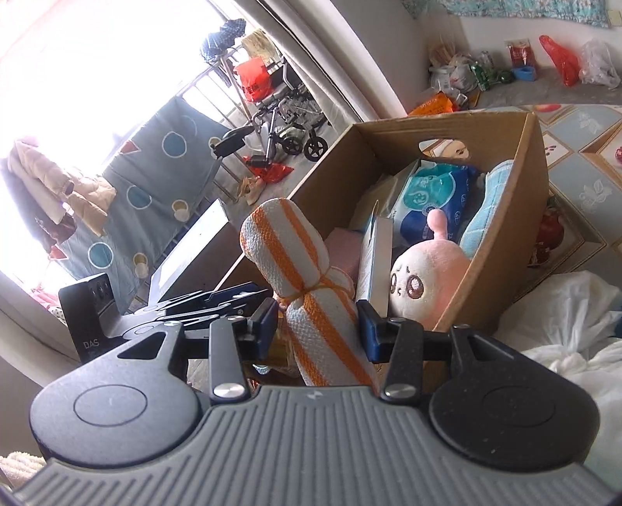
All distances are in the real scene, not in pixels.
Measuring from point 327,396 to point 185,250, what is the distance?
132.4 cm

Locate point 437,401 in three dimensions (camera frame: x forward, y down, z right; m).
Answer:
(0.052, 0.035, 0.026)

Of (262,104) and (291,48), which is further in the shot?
(262,104)

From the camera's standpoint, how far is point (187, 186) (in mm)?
2285

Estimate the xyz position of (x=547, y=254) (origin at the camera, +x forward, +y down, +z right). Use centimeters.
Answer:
(25.9, 1.7, 26.9)

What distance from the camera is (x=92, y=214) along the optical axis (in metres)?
1.436

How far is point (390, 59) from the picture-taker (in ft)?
4.470

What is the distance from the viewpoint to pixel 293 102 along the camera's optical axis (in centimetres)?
181.1

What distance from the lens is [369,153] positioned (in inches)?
17.97

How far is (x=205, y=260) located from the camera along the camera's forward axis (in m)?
1.099

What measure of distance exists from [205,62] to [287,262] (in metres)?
2.496

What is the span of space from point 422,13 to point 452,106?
717mm

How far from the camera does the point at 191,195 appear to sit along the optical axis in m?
2.318

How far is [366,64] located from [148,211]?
6.448 feet

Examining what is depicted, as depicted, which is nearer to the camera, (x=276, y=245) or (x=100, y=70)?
(x=276, y=245)

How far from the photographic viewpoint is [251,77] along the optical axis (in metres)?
1.893

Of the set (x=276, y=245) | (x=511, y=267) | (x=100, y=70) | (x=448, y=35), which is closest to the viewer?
(x=276, y=245)

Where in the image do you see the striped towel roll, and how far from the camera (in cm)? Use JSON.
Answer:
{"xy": [307, 296], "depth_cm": 12.4}
